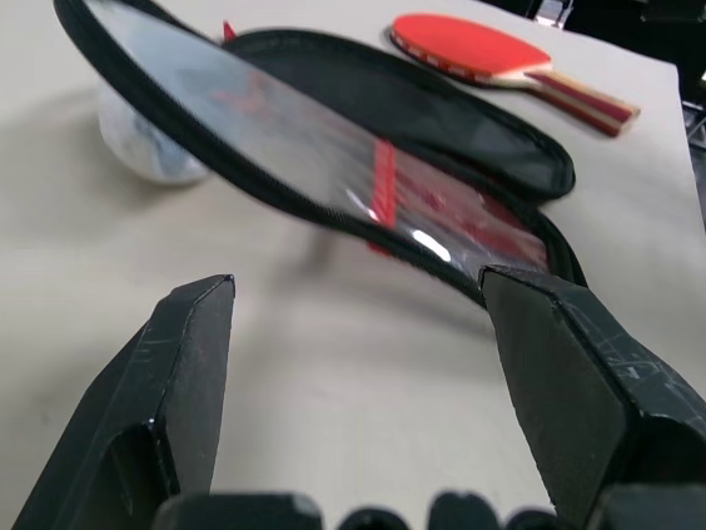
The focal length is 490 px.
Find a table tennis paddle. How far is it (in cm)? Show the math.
Pixel: (473, 65)
Edge pixels: (394, 22), (637, 114)
Size in the image = √((637 − 394)² + (114 − 22)²) = 260 px
Physical size ≈ 22.6 cm
Distance from the camera = focal length × physical size / size in the image = 490 × 22.6 / 260 = 42.6 cm
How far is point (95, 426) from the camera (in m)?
0.06
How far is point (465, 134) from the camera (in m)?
0.33
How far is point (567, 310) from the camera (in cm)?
7.5
